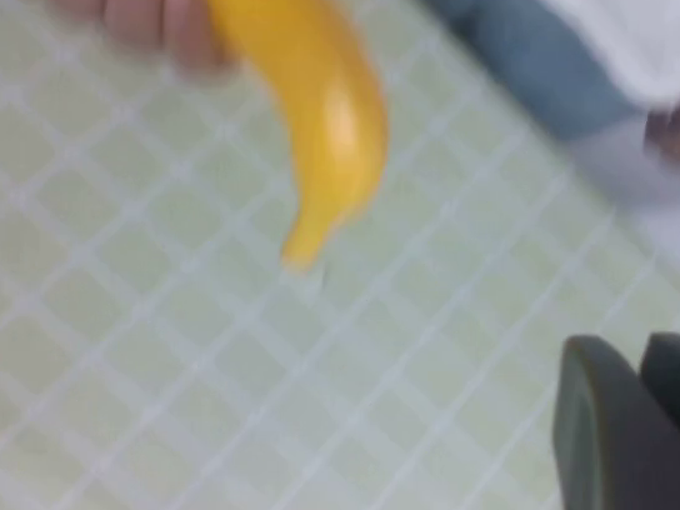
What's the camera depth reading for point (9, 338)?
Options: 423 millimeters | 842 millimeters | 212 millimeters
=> 423 millimeters
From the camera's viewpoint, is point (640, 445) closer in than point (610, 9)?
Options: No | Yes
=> Yes
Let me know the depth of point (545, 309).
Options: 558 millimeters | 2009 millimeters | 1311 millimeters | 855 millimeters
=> 558 millimeters
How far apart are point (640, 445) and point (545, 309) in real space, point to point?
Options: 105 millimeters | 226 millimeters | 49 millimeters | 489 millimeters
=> 489 millimeters
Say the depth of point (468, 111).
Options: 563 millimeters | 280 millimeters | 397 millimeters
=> 563 millimeters
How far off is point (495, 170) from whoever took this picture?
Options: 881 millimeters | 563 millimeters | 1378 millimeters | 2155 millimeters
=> 563 millimeters
